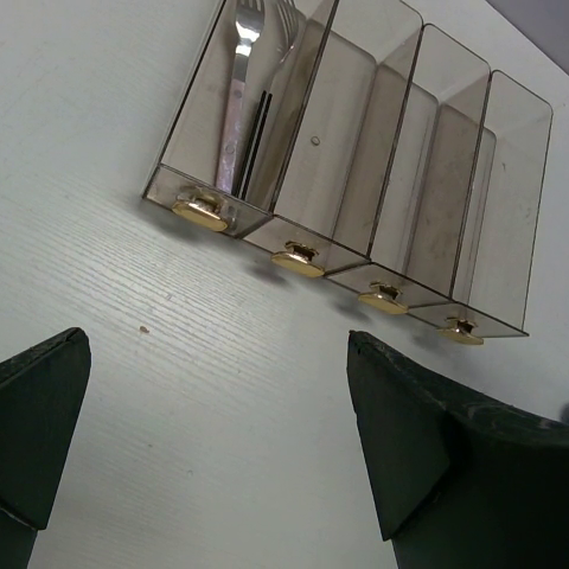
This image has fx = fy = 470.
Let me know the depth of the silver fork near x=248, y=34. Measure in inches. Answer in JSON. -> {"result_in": 14.5}
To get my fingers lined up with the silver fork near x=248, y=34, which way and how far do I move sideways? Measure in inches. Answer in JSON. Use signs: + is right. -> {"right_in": 0.6}
